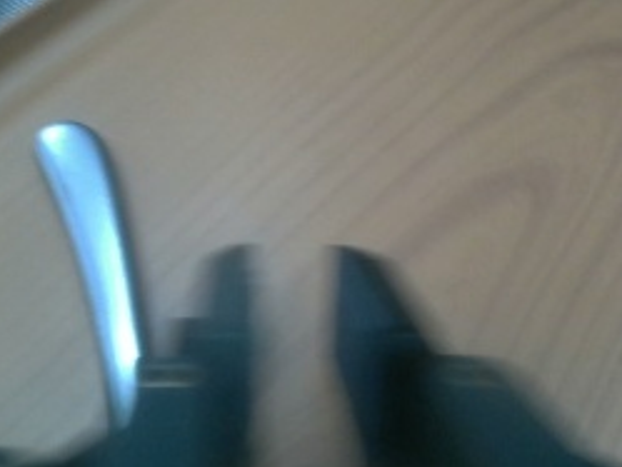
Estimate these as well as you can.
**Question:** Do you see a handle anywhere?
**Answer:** yes

